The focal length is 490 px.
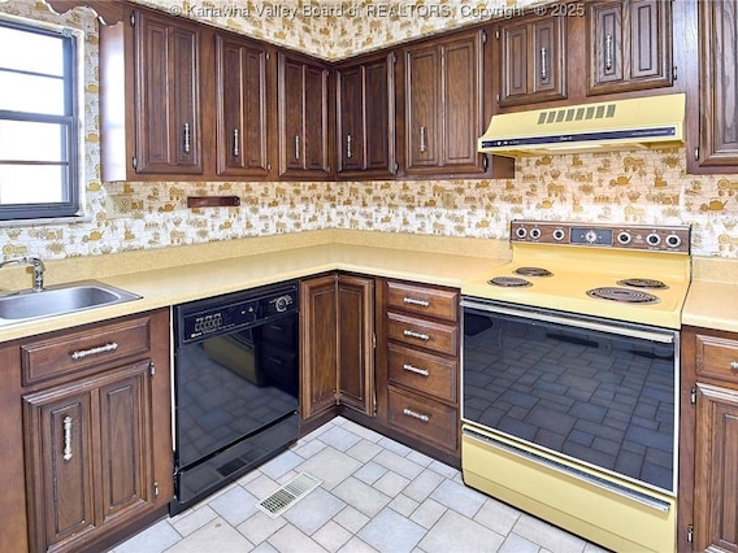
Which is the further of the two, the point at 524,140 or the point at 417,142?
the point at 417,142

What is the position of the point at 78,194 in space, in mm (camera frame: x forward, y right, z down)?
(2345, -1368, -389)

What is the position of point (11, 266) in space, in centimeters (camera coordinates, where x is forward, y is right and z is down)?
(208, -149, -4)

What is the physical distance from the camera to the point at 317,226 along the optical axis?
360 cm

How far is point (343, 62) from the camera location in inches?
123

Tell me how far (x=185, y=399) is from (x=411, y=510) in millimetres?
1076

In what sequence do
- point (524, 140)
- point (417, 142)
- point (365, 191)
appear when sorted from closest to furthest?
point (524, 140)
point (417, 142)
point (365, 191)

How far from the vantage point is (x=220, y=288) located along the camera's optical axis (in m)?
2.16

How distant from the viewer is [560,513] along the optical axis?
77.9 inches

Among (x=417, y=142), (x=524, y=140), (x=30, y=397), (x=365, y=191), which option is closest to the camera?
(x=30, y=397)

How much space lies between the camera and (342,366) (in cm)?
284

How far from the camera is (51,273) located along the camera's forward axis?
7.24 feet

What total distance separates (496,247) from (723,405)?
141 centimetres

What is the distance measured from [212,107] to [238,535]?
198 cm

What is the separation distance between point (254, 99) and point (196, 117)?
0.39 metres

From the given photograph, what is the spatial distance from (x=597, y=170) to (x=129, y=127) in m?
2.21

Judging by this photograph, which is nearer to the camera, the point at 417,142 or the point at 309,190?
the point at 417,142

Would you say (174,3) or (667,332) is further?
(174,3)

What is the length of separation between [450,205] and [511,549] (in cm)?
188

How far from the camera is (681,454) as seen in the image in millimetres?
1708

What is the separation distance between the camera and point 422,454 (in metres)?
2.57

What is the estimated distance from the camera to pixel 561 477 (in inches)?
77.3

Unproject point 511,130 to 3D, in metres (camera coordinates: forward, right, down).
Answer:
(2.29, 0.67, -0.68)
